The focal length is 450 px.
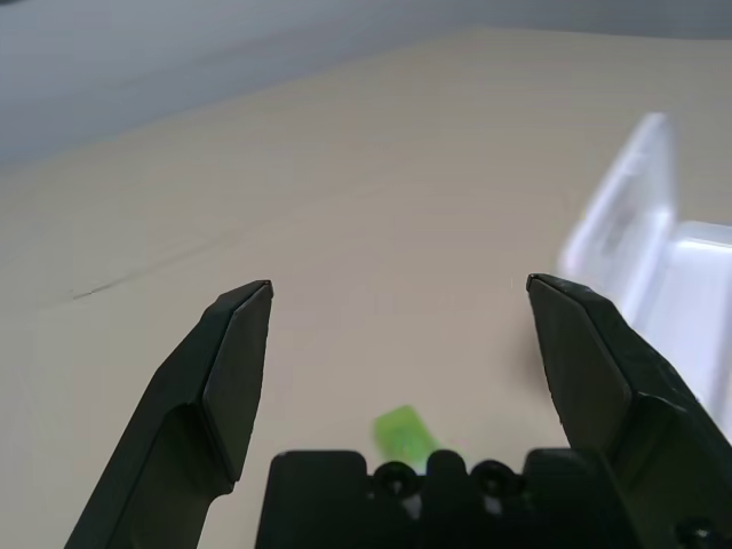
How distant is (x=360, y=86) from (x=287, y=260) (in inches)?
22.22

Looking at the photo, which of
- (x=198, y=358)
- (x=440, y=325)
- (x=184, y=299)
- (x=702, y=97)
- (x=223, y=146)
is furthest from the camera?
(x=223, y=146)

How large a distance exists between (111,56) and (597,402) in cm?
97.1

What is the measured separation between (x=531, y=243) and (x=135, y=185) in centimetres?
53.5

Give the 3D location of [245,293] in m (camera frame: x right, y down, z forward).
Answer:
(-0.030, 0.004, 0.111)

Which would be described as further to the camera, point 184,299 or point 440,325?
point 184,299

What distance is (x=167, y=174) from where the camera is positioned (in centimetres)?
64.4

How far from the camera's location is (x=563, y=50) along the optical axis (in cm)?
84.2

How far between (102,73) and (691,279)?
3.084 feet

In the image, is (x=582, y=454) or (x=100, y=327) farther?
(x=100, y=327)

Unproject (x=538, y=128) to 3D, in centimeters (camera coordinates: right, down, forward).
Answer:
(21.2, -18.5, 55.9)

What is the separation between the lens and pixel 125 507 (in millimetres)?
62

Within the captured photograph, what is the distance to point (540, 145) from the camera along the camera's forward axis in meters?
0.52

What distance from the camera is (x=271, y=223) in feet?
1.55

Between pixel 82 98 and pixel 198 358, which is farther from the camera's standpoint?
pixel 82 98

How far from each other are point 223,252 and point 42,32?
64.3cm

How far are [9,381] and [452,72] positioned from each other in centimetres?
78.9

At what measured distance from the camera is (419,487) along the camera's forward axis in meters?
0.06

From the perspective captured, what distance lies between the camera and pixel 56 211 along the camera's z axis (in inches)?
23.75

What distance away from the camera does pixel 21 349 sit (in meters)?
0.37

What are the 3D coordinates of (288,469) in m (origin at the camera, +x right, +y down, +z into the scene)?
(-0.011, 0.027, 0.064)

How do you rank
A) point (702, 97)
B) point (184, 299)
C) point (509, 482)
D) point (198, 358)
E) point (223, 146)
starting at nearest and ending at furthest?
point (509, 482) → point (198, 358) → point (184, 299) → point (702, 97) → point (223, 146)

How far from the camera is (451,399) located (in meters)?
0.26
